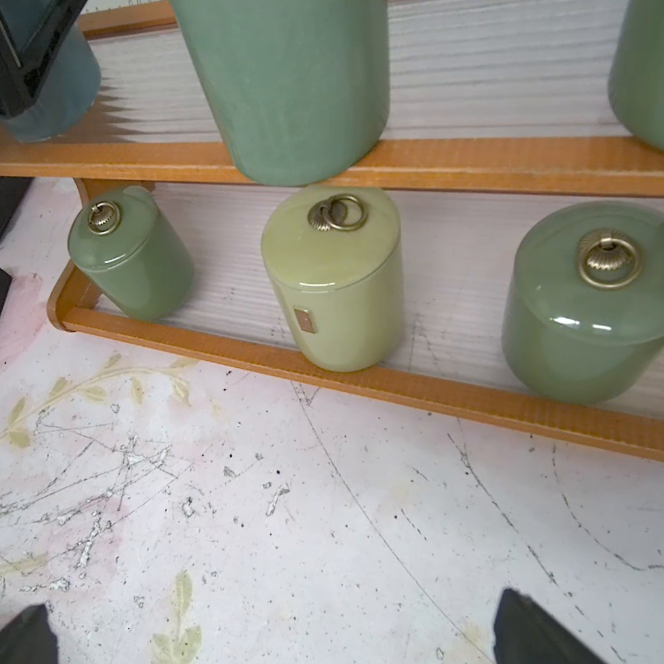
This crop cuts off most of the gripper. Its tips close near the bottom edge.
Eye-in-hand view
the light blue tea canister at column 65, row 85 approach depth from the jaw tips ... 25.9 centimetres
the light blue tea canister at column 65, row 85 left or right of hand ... left
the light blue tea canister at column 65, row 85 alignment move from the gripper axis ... left by 12.8 centimetres and up by 10.5 centimetres
